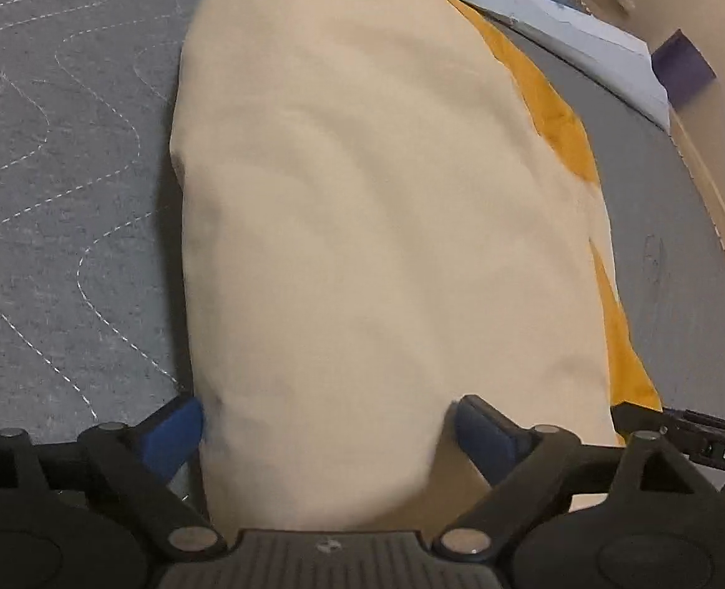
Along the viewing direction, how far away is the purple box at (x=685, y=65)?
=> ~108.5 centimeters
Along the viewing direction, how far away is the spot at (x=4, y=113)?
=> ~17.7 centimeters
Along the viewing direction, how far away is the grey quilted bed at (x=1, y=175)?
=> ~16.7 centimeters
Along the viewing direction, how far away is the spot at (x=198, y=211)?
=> ~13.4 centimeters
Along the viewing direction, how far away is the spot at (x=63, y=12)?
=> ~21.8 centimeters
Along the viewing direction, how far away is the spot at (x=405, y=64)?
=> ~17.4 centimeters
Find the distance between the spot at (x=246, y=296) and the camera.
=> ~12.2 centimeters
